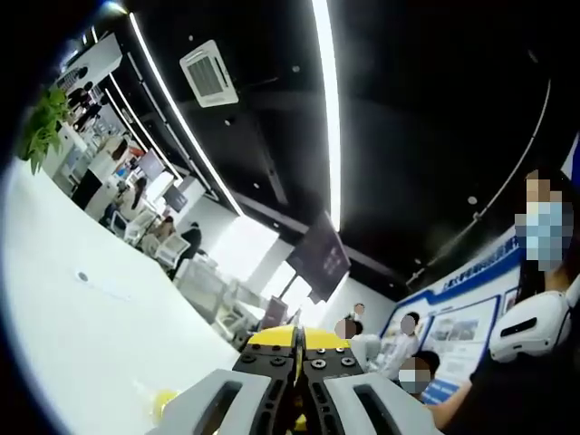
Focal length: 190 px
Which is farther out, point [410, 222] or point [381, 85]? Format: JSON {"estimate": "point [410, 222]"}
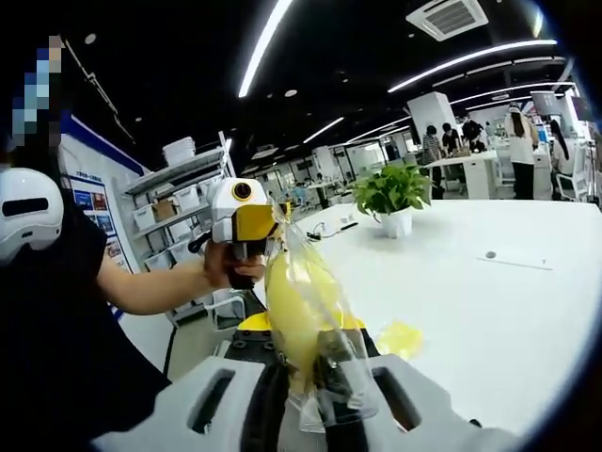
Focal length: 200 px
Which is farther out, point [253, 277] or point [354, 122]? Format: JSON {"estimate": "point [354, 122]"}
